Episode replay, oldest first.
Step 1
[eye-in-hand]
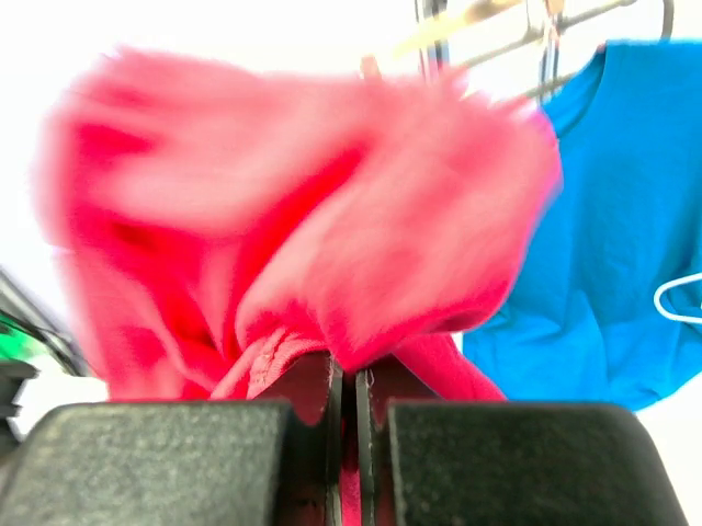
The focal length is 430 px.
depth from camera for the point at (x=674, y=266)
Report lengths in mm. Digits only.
581

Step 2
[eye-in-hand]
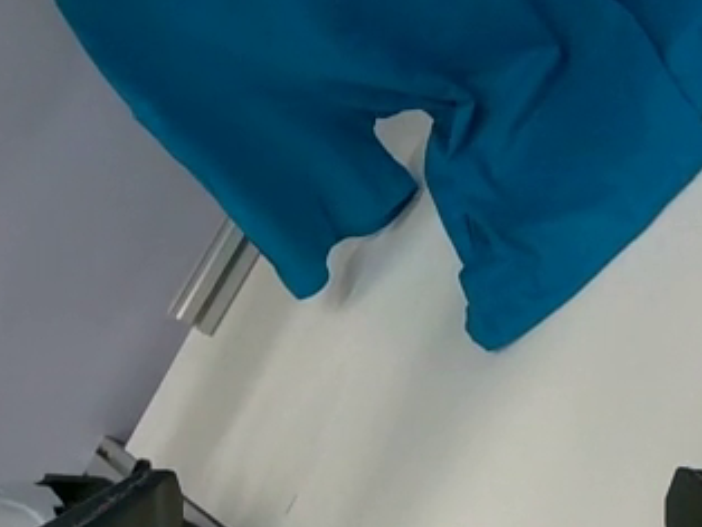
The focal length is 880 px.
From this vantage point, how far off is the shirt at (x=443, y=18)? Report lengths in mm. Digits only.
651

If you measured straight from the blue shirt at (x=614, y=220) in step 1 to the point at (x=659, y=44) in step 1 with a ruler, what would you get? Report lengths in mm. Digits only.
206

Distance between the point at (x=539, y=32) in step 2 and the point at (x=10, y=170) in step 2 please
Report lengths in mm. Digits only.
475

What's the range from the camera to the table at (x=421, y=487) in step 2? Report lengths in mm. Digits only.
562

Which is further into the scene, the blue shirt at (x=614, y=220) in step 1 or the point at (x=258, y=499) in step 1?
blue shirt at (x=614, y=220) in step 1

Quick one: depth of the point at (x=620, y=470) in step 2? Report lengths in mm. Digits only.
460

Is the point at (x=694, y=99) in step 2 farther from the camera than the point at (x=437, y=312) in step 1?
Yes

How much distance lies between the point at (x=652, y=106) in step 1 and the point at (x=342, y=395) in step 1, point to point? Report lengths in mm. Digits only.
516

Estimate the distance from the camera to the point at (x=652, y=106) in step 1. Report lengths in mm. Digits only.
446

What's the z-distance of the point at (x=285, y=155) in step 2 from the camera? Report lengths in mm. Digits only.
683

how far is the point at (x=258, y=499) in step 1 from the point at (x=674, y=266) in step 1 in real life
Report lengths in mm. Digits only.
707

